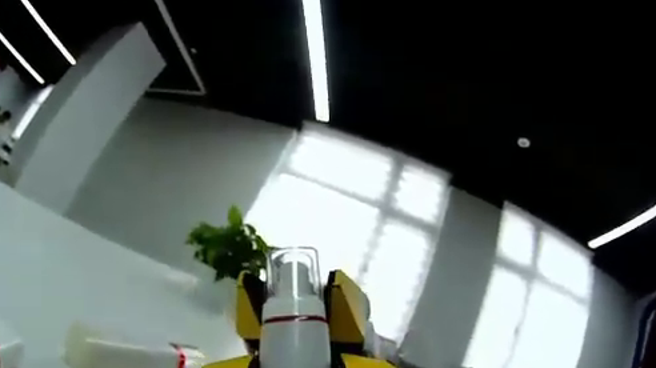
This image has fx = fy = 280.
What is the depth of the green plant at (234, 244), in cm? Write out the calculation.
Physical size ≈ 23.2 cm
Edge pixels: (207, 266), (254, 229)
Apparent size = √((254 - 207)² + (266 - 229)²) = 60 px
Distance from the camera = focal length · physical size / apparent size = 280 · 23.2 / 60 = 108.3 cm
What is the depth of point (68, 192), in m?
2.160
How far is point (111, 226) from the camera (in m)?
2.602
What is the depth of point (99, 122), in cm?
222.3
